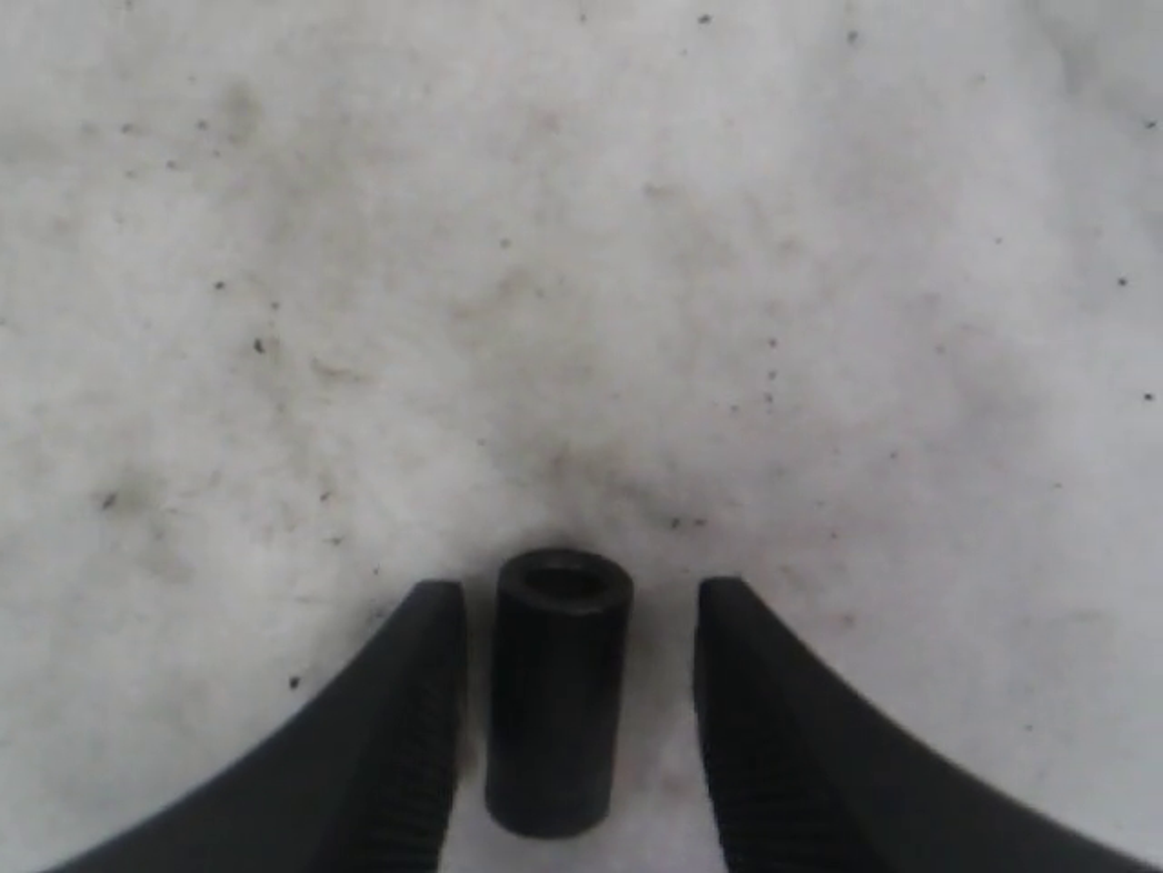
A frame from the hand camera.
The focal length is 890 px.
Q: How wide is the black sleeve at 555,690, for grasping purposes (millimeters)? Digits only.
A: 17
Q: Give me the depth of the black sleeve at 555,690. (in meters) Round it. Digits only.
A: 0.11
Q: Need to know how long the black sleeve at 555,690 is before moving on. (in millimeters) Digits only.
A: 38
